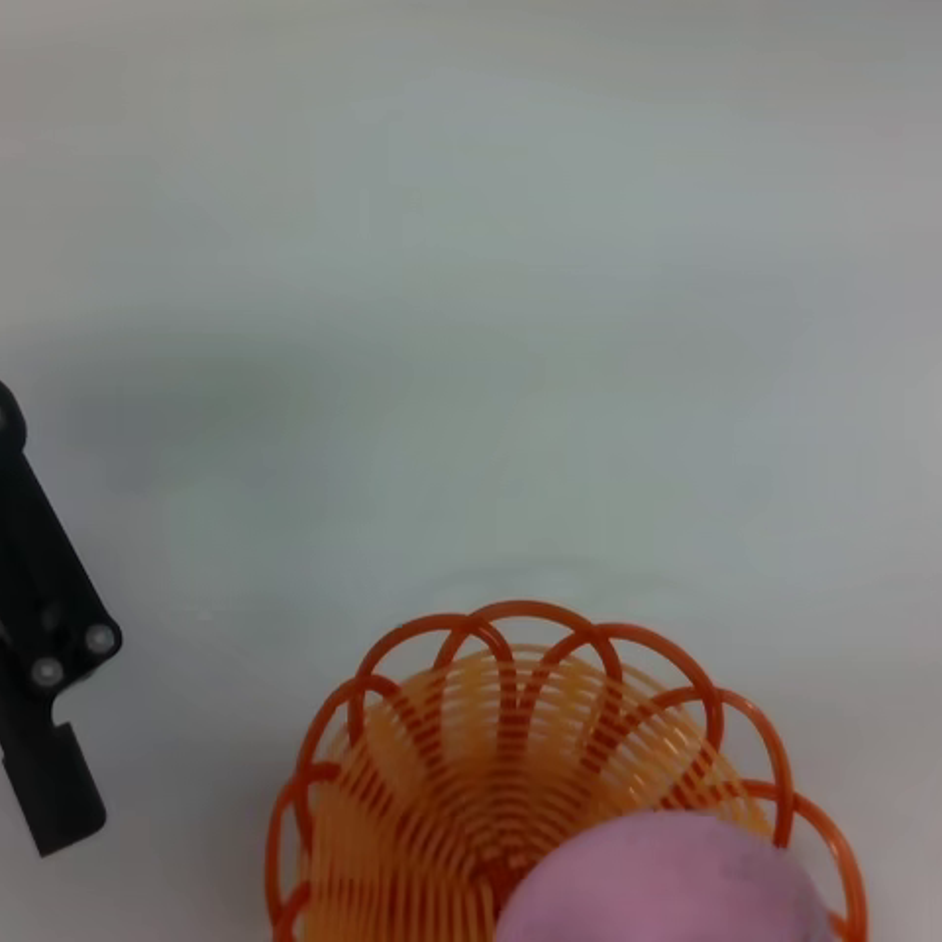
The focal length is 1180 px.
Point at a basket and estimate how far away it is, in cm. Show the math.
Position in the image: (456, 776)
Opposite edges: (297, 771), (789, 771)
Size in the image = 789 - 297 = 492 px
Real size ~ 11.1 cm
Distance from the camera = focal length * real size / size in the image = 1180 * 11.1 / 492 = 26.6 cm
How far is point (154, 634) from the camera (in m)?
0.329
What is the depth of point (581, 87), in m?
0.485
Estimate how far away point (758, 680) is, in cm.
33.1
